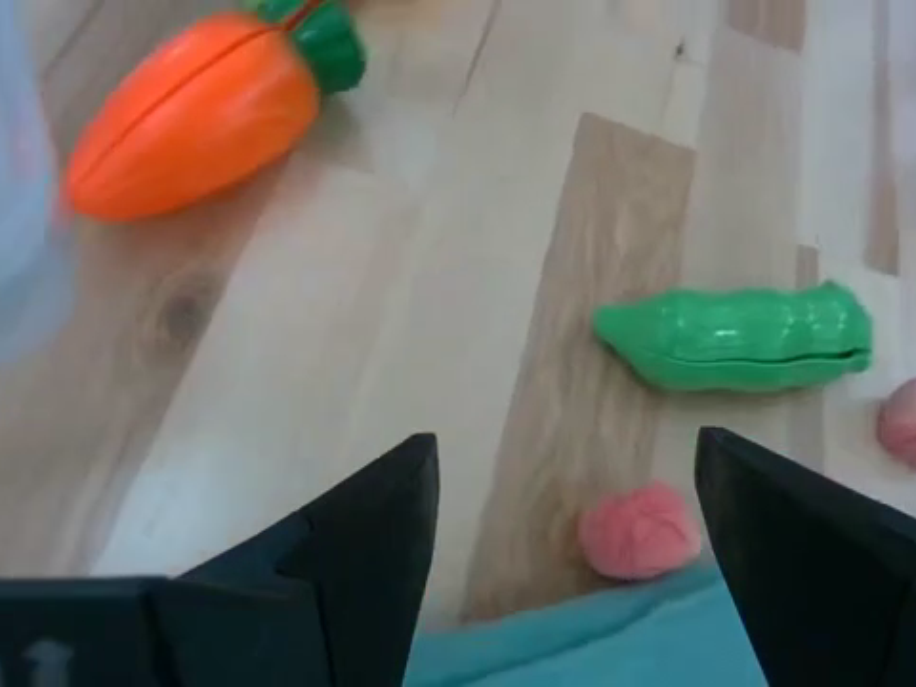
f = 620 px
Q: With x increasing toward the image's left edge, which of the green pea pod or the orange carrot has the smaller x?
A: the green pea pod
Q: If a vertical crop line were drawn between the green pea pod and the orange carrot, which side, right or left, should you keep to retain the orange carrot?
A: left
